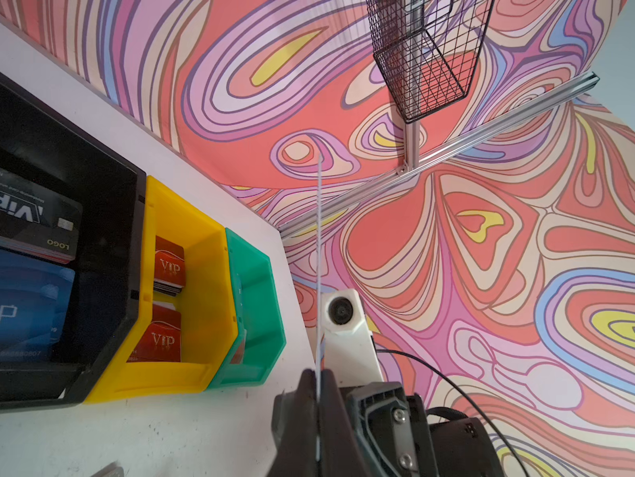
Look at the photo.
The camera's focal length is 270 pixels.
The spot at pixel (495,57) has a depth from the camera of 58cm.
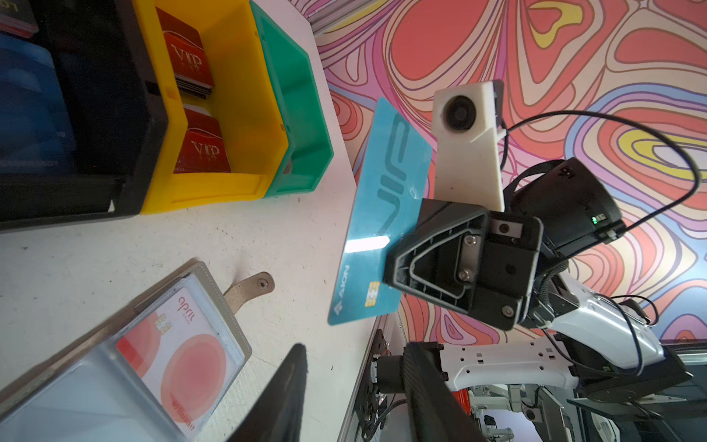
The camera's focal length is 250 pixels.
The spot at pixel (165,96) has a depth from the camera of 14cm.
